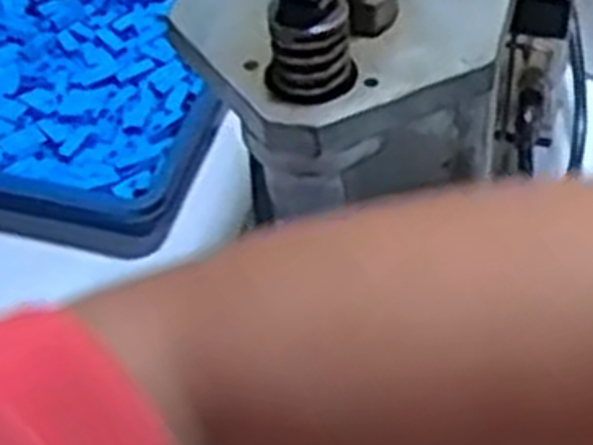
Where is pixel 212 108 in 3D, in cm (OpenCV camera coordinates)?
(-5.1, -6.9, 75.9)

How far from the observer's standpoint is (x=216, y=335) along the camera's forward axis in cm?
28.3

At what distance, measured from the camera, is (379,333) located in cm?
26.6

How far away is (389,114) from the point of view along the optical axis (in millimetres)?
471

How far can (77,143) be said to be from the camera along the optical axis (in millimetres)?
759

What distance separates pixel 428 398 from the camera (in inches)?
10.35

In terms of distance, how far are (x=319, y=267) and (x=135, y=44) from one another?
0.552 m

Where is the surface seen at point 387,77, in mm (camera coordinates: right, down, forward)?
(35, -55, 473)

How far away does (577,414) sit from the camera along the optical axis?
9.77 inches

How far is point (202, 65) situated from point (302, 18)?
63mm

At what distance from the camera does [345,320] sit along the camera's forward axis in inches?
10.64

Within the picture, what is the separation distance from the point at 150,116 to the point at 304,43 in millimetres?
321

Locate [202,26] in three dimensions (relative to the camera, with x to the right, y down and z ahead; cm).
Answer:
(-3.8, -7.9, 50.6)

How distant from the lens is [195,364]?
28.6 centimetres

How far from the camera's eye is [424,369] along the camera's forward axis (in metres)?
0.262
